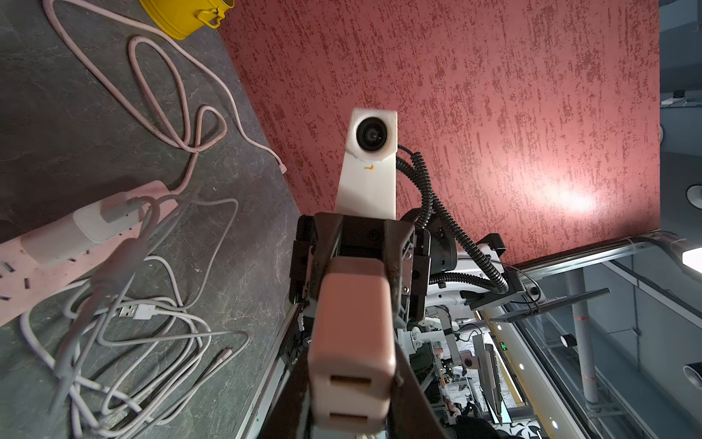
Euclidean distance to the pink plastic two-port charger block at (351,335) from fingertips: 2.9 centimeters
